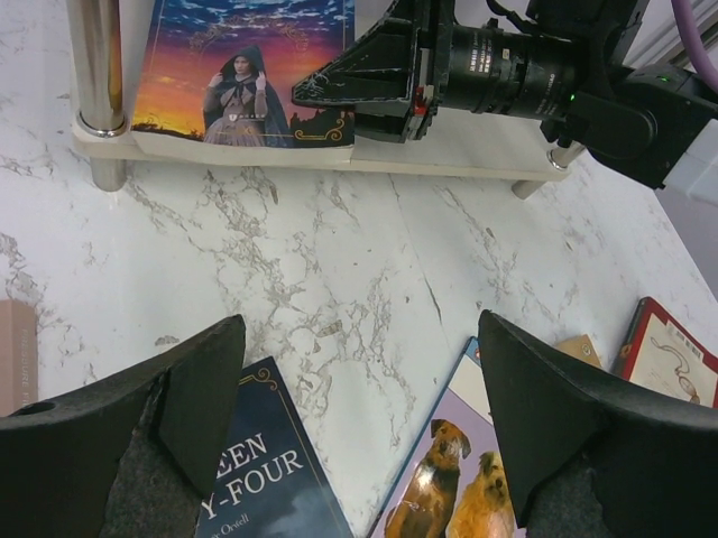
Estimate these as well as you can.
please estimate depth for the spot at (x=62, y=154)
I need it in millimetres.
341 mm.
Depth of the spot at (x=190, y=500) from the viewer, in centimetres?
The camera is 10.2 cm from the spot at (x=190, y=500).
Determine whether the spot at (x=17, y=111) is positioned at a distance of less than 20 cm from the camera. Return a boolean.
False
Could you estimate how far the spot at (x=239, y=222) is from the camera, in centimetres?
That's 38.1 cm.
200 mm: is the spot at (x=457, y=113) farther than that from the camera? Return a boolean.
True
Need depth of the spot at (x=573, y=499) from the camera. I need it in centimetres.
Its depth is about 8.1 cm.
